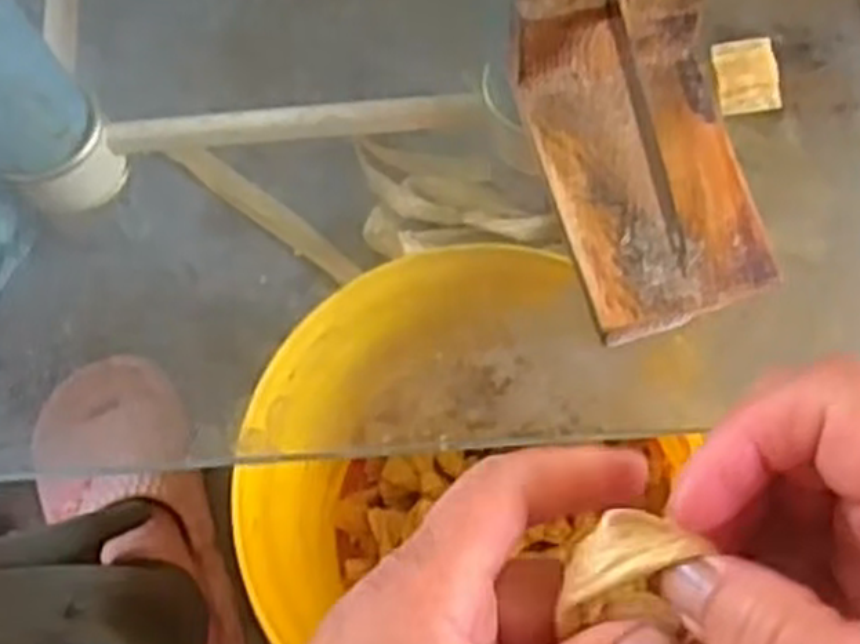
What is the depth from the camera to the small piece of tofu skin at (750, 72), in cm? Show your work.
Opposite edges: (740, 39), (753, 115)
Physical size across the line of sight ≈ 2.7 cm
Size in the image = √((753 − 740)² + (115 − 39)²) = 77 px
Focal length ≈ 1110 px
Distance = focal length × physical size ÷ size in the image = 1110 × 2.7 ÷ 77 = 38.9 cm
